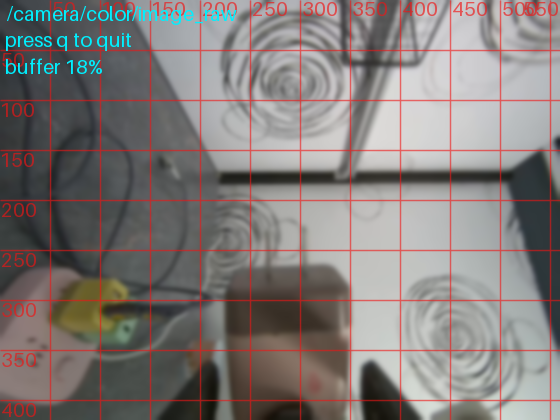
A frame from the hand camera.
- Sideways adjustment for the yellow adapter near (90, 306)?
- 17.3 cm to the left
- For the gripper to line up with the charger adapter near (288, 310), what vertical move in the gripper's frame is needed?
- 3.2 cm up
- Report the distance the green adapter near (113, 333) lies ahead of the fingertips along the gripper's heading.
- approx. 11.0 cm
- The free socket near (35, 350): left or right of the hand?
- left
